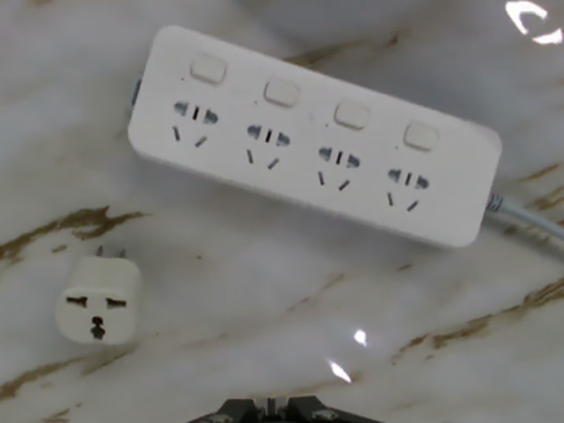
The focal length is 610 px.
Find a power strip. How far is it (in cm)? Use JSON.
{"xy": [244, 119], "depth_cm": 33.9}
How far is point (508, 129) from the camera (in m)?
0.387
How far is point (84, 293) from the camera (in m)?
0.315
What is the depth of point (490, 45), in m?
0.385
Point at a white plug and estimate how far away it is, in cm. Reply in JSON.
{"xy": [98, 303], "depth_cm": 31.9}
